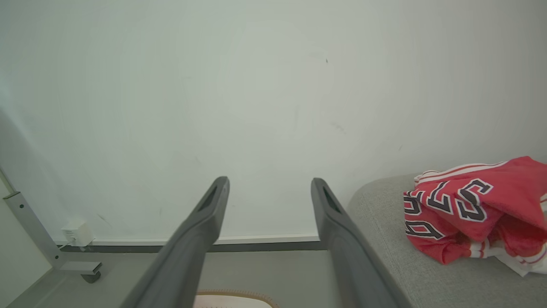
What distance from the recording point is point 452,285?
0.724 ft

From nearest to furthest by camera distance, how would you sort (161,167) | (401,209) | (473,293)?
(473,293) → (401,209) → (161,167)

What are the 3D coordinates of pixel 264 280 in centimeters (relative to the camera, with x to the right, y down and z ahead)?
(-2.6, 34.8, 65.5)

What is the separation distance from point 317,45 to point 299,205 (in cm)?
44.3

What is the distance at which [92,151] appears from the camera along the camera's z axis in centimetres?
67.5

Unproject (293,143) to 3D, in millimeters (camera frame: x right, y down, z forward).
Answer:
(59, -77, 585)

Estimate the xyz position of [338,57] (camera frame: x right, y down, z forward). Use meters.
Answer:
(0.155, -0.265, 0.483)

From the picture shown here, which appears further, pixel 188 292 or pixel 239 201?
pixel 239 201

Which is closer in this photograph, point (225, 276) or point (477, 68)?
point (477, 68)

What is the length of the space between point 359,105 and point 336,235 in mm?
521

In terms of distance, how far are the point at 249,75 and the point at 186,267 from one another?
53.5cm

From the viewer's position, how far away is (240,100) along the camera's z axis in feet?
1.818

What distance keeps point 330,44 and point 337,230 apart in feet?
1.696

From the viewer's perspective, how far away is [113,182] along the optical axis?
28.30 inches

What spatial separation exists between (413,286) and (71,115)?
37.35 inches

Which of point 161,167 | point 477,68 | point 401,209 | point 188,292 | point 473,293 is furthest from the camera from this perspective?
point 161,167

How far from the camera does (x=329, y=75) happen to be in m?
0.502

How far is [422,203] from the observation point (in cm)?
23.7

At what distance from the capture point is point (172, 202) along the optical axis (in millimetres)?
724

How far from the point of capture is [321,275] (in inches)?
25.14

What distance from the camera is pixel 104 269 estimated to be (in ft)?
2.588

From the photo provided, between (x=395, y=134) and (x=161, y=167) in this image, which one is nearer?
(x=395, y=134)

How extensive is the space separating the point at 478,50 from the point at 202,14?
63.2 cm
